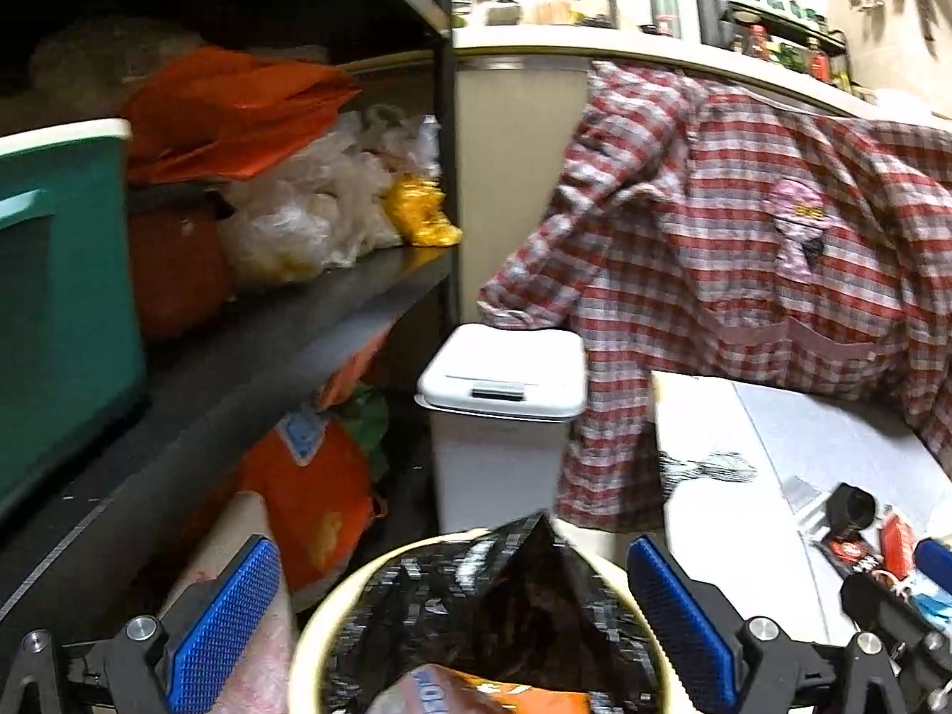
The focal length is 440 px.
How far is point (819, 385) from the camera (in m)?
0.51
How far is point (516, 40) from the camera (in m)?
0.46
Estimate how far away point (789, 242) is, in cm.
46.2
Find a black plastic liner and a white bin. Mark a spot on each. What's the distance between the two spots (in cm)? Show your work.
Black plastic liner: pixel (503, 606), depth ≈ 30.4 cm
White bin: pixel (503, 395), depth ≈ 47.4 cm
Gap in the image plane ≈ 16.5 cm
Depth gap = 47.4 - 30.4 = 17.0 cm
Straight-line distance = sqrt(gap in the image plane^2 + depth gap^2) = sqrt(16.5^2 + 17.0^2) = 23.7 cm
